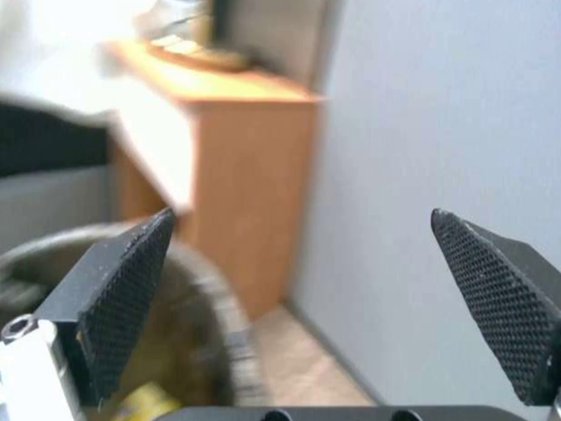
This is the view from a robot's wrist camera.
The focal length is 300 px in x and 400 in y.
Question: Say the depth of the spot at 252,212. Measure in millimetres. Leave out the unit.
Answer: 525

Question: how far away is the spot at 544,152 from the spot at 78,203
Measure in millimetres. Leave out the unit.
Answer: 910

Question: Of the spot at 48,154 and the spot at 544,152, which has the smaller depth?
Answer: spot at 544,152

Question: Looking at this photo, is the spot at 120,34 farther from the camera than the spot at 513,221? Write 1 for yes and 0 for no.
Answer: 1

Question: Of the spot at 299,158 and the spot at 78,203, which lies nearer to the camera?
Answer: spot at 299,158

